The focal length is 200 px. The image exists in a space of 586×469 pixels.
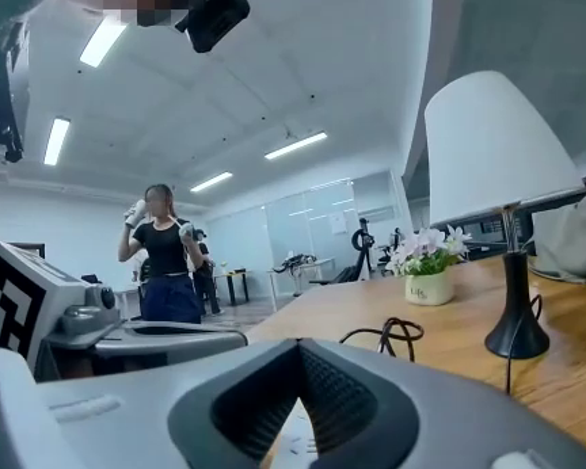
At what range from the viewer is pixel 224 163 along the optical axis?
5.062 m

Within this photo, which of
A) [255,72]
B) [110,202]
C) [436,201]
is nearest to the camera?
[436,201]

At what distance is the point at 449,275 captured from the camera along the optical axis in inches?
17.34

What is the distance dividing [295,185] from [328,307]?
4.402 meters

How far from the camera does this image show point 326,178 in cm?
451.7

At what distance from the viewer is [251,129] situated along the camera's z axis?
4.075 meters

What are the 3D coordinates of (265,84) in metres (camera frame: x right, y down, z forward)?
(-0.464, -2.467, 2.958)

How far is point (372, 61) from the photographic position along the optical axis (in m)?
2.547

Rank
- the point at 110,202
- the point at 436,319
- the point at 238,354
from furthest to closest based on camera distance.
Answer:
the point at 110,202, the point at 436,319, the point at 238,354

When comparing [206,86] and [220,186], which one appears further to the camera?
[220,186]

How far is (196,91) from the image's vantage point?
2776 millimetres

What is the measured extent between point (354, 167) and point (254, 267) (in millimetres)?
3331

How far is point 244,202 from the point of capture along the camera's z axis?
5320 millimetres

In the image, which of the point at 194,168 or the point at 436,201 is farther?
the point at 194,168

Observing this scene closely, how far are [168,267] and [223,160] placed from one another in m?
4.424

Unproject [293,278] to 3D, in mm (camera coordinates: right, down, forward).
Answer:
(9, 703, 3220)

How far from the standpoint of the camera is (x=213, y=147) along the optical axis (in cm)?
442.3

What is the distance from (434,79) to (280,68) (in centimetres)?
230.3

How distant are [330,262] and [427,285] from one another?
342.6cm

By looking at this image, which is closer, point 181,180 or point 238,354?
point 238,354

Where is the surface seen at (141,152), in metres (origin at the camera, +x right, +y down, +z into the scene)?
(-3.382, -1.852, 3.863)

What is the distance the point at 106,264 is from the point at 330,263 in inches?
184.21

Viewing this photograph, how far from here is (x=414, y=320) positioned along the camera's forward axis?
1.244ft
